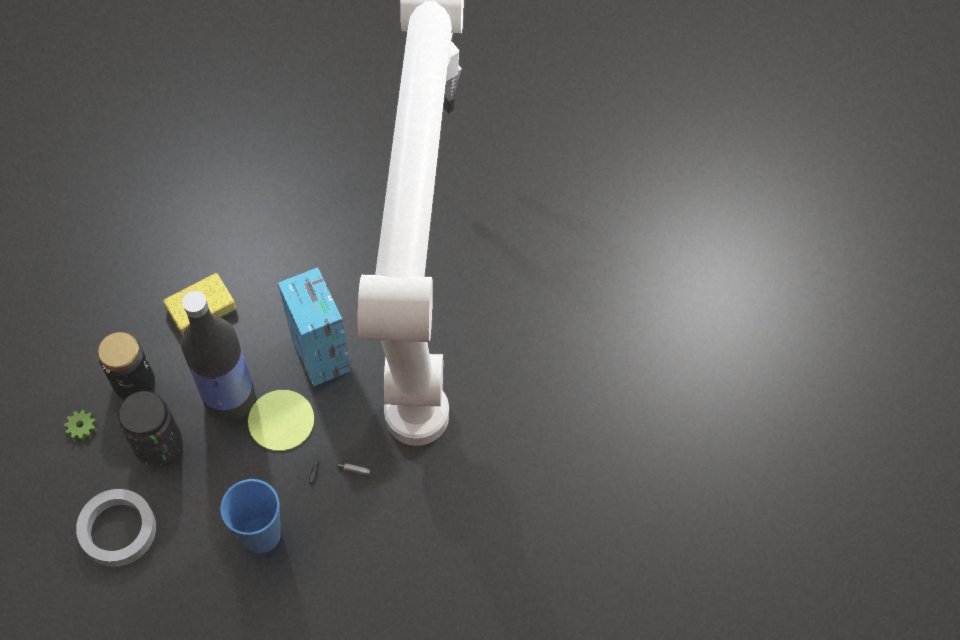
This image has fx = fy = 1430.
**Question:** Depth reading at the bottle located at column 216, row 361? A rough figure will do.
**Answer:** Roughly 191cm

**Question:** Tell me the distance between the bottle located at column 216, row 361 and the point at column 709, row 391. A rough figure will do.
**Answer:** Roughly 72cm

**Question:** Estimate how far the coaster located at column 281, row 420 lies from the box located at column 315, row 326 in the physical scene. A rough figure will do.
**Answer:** Roughly 19cm

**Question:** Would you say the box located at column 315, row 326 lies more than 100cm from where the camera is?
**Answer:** Yes

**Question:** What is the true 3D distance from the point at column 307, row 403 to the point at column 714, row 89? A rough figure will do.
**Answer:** Roughly 86cm

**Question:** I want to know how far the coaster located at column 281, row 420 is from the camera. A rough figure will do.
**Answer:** Roughly 208cm

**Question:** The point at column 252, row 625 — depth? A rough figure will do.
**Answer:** Roughly 194cm

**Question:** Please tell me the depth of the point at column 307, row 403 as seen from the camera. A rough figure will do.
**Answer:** Roughly 209cm

